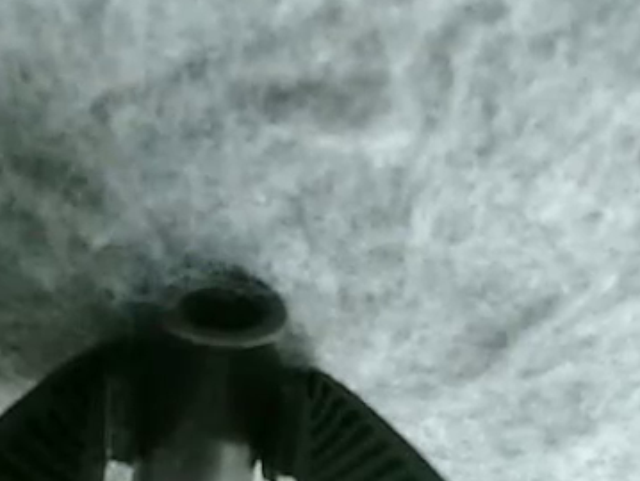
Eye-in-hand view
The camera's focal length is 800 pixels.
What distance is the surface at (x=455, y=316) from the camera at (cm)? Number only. 11
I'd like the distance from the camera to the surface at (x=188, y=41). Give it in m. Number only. 0.08
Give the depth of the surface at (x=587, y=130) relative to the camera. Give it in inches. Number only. 4
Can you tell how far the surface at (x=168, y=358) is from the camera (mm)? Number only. 99
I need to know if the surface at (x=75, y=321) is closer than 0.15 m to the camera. Yes
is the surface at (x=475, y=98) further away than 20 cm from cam No
